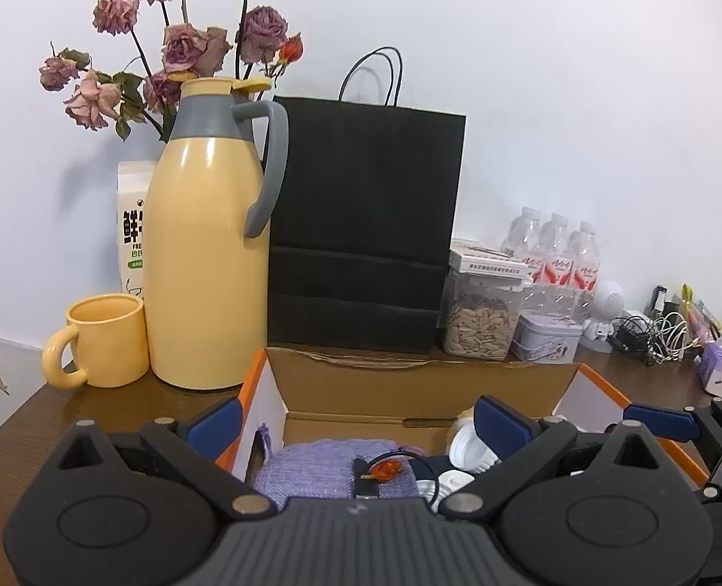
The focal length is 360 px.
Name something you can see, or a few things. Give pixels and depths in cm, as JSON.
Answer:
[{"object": "matt black paper bag", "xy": [361, 218], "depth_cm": 46.4}, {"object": "yellow mug", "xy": [106, 342], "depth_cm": 30.2}, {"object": "tall glossy yellow jug", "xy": [206, 257], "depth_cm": 31.4}, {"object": "soft purple knitted pouch", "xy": [313, 468], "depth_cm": 20.6}, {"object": "small metal tin", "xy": [546, 342], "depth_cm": 49.4}, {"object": "cardboard box", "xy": [420, 388], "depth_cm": 32.8}]

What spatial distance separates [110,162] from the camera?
0.51 m

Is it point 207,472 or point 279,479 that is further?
point 279,479

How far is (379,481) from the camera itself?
0.19m

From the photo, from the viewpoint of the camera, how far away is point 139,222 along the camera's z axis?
380 millimetres

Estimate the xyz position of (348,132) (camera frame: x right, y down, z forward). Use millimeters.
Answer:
(-16, -208, 438)

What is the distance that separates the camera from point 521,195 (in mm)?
572

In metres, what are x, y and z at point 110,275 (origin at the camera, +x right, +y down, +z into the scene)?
(-0.471, -0.039, 0.568)

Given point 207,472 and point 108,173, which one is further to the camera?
point 108,173

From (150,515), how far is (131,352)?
35.0 cm

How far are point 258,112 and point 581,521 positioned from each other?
1.134 ft

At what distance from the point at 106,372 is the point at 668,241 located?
103.8 centimetres

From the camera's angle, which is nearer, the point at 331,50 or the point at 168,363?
the point at 168,363

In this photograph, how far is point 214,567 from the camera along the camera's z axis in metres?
0.04

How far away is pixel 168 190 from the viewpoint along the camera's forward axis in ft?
0.97

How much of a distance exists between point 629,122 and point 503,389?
2.091 ft

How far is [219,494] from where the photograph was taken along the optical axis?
0.194ft

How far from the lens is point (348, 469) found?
0.21 metres
